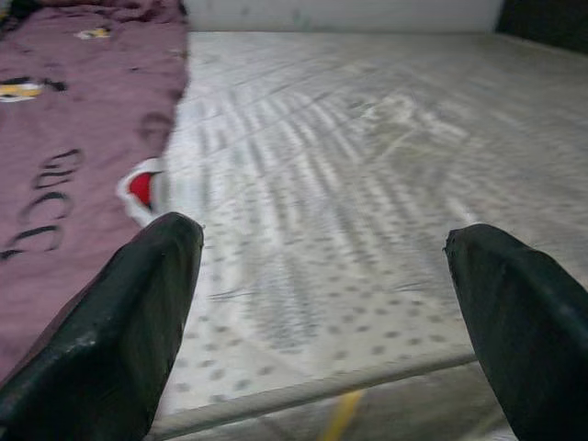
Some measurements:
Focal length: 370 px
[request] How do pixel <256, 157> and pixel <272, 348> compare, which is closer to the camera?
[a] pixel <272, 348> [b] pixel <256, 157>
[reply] a
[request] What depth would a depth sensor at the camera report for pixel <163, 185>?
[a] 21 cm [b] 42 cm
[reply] b
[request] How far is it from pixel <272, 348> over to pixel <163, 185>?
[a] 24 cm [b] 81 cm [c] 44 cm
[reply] a
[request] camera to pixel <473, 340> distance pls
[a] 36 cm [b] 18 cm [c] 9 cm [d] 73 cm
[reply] c
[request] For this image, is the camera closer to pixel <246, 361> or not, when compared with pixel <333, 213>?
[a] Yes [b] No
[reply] a
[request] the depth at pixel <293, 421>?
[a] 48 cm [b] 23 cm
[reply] b
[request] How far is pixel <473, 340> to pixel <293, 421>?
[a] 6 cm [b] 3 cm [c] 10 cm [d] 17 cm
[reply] d
